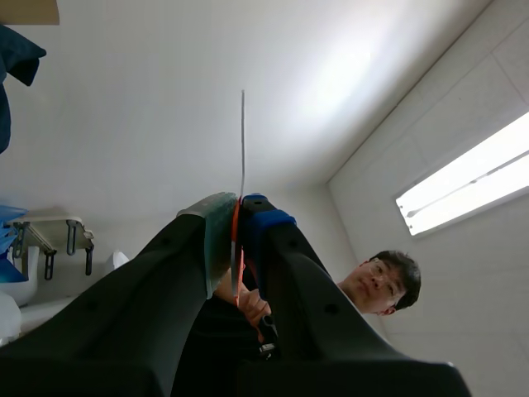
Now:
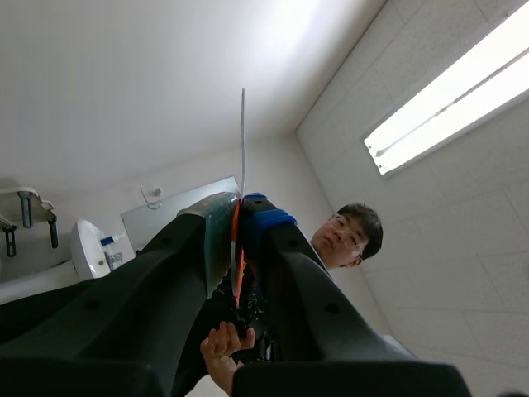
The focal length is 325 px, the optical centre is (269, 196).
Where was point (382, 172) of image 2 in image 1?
[412, 233]
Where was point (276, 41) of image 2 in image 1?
[319, 104]
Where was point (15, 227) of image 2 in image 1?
[55, 251]
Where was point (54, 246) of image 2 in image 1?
[87, 274]
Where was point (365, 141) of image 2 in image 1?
[397, 200]
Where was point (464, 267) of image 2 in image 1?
[499, 342]
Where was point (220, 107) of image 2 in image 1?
[259, 157]
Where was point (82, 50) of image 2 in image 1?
[148, 103]
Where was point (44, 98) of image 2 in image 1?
[107, 141]
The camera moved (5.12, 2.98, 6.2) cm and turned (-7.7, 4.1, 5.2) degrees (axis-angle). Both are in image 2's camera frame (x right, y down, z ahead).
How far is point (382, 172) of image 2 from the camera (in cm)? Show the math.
Same point in image 1: (412, 233)
Lens distortion: small
With the camera's turn undone = (412, 233) rotated by (7.7, -4.1, -5.2) degrees = (385, 177)
Parallax in y = 177 − 172 = 5 px, too small to triangulate
Estimated depth ≈ 200.4 cm
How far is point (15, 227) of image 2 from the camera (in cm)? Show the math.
Same point in image 1: (55, 251)
Lens distortion: too large to triangulate
Estimated depth ≈ 205.8 cm
